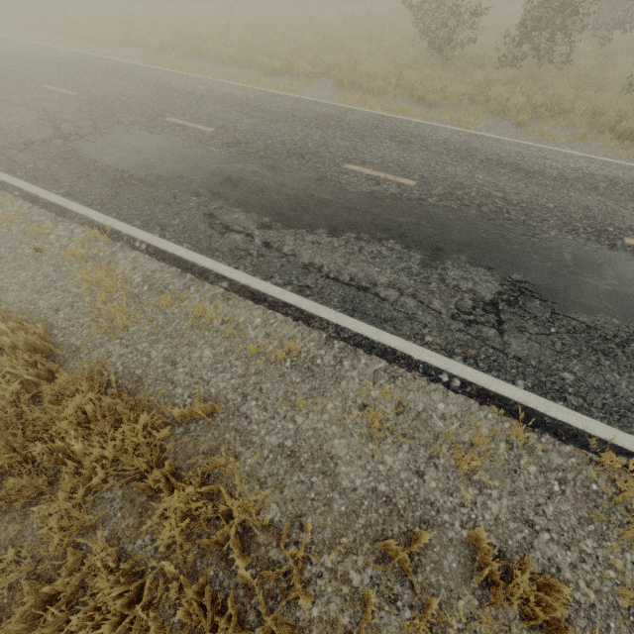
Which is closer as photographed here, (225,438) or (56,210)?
(225,438)

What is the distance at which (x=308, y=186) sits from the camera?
6.02m

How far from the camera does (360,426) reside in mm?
3396

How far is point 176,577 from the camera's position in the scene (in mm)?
2551

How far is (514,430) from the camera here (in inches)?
131

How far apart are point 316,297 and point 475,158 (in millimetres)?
5430

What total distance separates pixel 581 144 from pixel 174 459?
37.0 feet

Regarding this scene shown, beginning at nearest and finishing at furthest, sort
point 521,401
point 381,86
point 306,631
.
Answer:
point 306,631 → point 521,401 → point 381,86

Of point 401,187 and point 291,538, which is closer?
point 291,538

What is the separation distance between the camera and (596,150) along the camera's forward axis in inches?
313

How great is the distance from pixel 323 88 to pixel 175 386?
440 inches

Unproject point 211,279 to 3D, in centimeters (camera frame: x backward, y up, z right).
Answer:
(-466, 55, -155)

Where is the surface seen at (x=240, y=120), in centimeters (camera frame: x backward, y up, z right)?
(-804, 499, -195)

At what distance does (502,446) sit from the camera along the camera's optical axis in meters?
3.27

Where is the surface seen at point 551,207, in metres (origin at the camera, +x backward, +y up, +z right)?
(-5.68, 1.96, 4.20)

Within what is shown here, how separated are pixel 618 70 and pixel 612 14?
6.44 metres

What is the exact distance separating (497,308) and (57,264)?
649 cm

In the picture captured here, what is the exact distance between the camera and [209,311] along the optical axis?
434 centimetres

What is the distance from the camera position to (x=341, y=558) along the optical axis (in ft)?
8.79

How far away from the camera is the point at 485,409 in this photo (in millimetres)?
3490

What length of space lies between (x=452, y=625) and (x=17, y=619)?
3162 millimetres

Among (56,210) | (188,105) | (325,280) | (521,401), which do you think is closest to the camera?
(521,401)

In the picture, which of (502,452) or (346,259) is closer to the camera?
(502,452)
